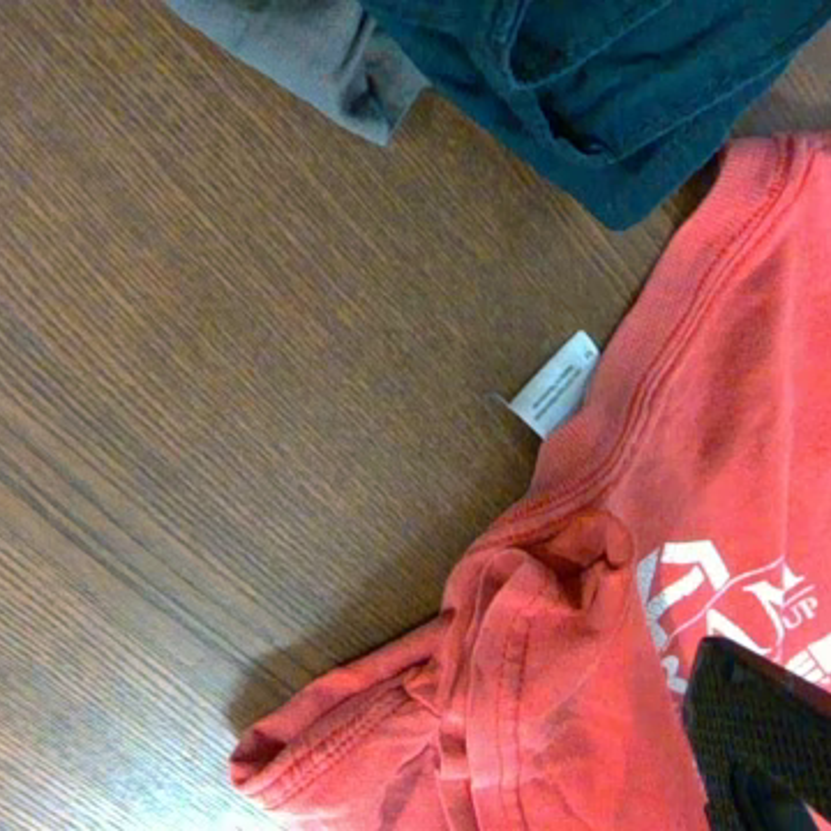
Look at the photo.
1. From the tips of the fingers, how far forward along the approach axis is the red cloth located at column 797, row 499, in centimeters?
15cm
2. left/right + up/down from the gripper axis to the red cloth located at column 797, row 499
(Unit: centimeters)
right 16cm and down 7cm
